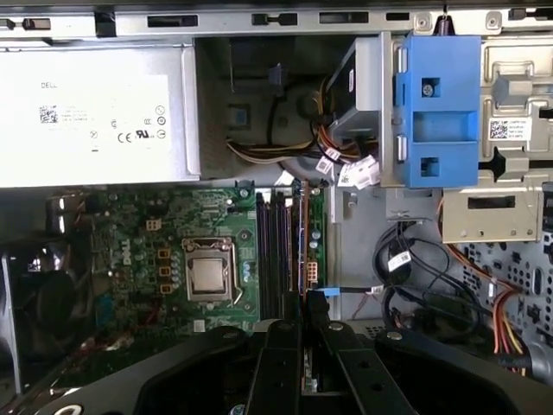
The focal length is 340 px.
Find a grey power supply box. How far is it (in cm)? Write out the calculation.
Location: (95, 114)
Edge pixels: (111, 46), (116, 183)
Size in the image = sqrt((116 - 111)^2 + (183 - 46)^2) = 137 px
Actual size: about 7.7 cm
Distance from the camera = focal length * actual size / size in the image = 340 * 7.7 / 137 = 19.1 cm
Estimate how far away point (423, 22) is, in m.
0.185
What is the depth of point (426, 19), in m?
0.184
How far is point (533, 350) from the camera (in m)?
0.259
